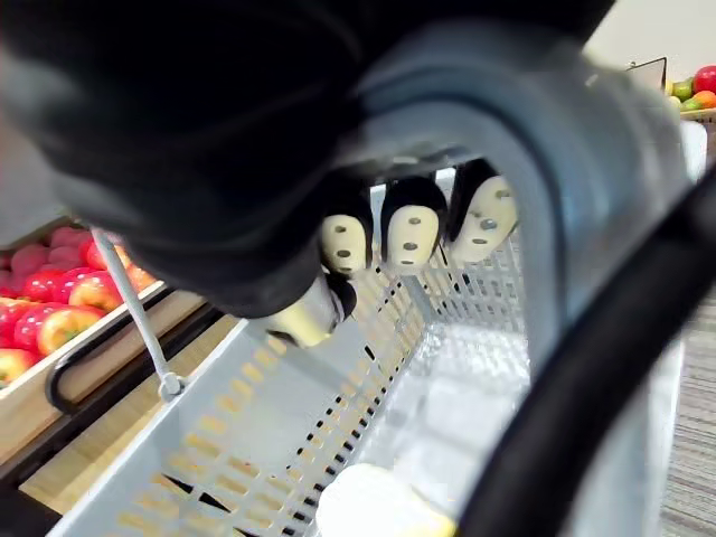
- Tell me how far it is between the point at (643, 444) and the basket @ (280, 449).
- 0.230 m
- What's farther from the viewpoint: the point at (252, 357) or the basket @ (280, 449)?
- the basket @ (280, 449)
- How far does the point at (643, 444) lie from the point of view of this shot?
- 0.066 m
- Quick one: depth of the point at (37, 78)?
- 0.042 m
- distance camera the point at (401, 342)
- 0.335 m
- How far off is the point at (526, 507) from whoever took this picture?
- 0.056 m
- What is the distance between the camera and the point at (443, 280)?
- 0.320 m
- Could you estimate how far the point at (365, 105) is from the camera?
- 0.060 m
